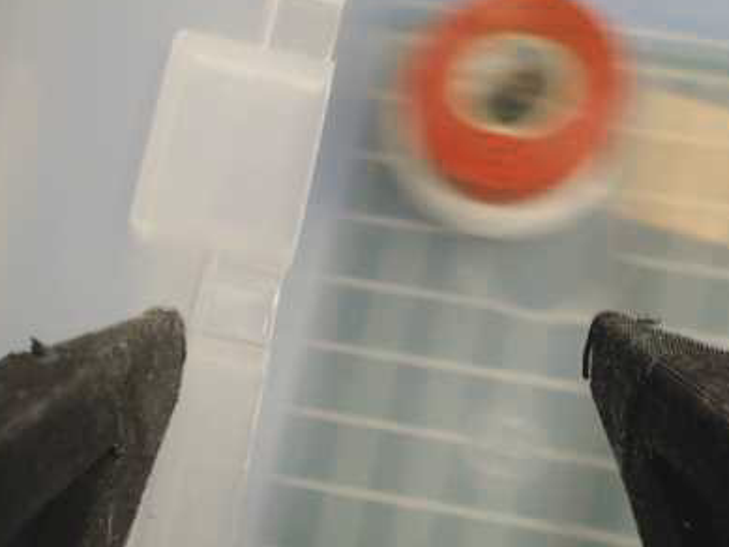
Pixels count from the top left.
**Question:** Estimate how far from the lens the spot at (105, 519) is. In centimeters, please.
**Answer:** 13.9 cm.

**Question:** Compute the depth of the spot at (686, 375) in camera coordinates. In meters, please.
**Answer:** 0.131 m.

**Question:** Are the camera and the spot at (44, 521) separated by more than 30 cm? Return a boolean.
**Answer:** False

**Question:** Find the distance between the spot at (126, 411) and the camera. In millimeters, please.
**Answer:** 143 mm.

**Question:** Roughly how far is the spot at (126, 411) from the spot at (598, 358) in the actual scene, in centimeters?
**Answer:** 6.5 cm.

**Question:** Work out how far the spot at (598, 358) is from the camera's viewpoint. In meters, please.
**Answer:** 0.165 m.

